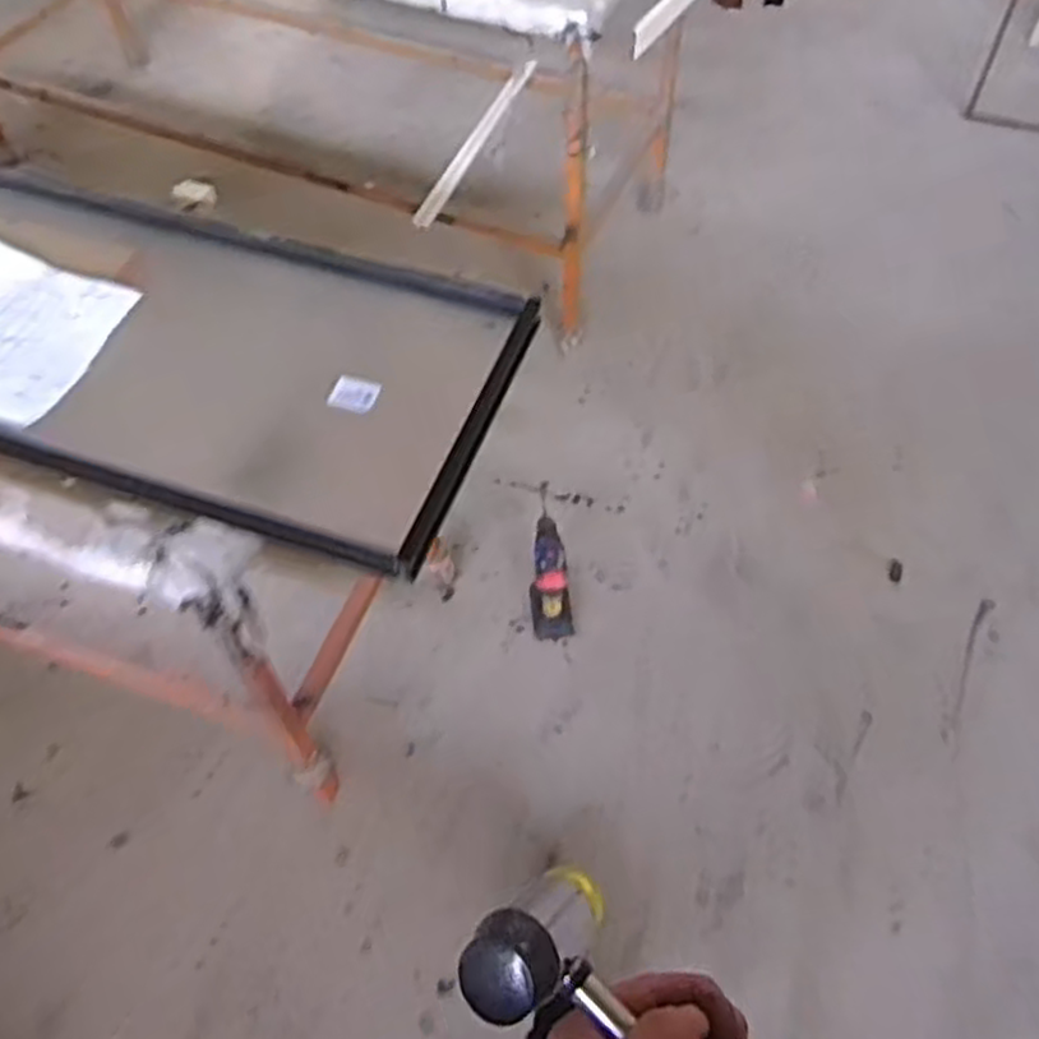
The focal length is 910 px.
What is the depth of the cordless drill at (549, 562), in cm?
171.5
